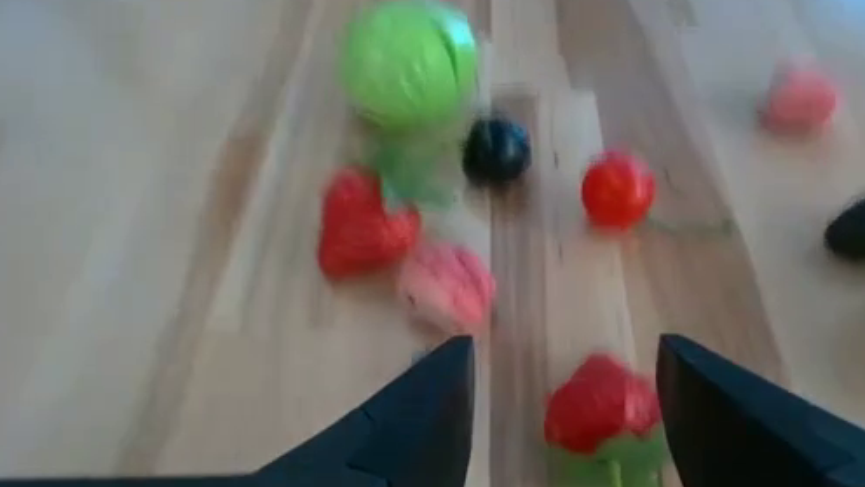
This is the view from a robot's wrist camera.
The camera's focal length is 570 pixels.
Q: distance between the cherry tomato located at 619,184 and the small red toy strawberry located at 604,435, in inches? Roughly is fine. Just the number. Answer: 3
Say the depth of the small red toy strawberry located at 604,435. Measure in inches. Roughly is fine. Just the number. Answer: 5
Determine the physical width of the cherry tomato. Measure in inches. Roughly is fine. Just the number. Answer: 1
camera to the cherry tomato distance pls
Measure in inches. Roughly is fine. Just the number. Answer: 7
